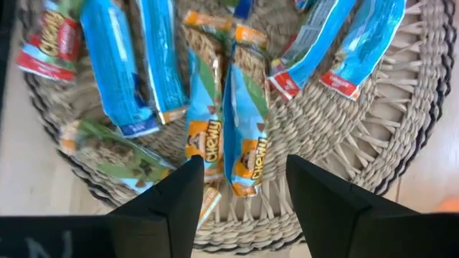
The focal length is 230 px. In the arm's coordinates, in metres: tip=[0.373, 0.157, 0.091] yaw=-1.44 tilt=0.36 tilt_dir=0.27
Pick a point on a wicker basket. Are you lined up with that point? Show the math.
Wicker basket: at (362, 137)
Going straight down, the gripper lands at: (246, 152)
Gap right in the picture ≈ 0.102 m
Gap up in the picture ≈ 0.011 m
Picture right, in the arm's axes = (cos(yaw), sin(yaw)) = (cos(-1.44), sin(-1.44)) = (0.130, -0.991)
Picture up, in the arm's axes = (-sin(yaw), cos(yaw)) = (0.991, 0.130)
Move = gap right · picture right + gap up · picture up = 0.102 · (0.130, -0.991) + 0.011 · (0.991, 0.130) = (0.024, -0.100) m
Goal = tip + move = (0.373, 0.157) + (0.024, -0.100) = (0.397, 0.057) m
Length of the move = √(0.024² + (-0.100)²) = 0.103 m
Lined up (within 0.02 m)? 0.103 ≥ 0.02, so no
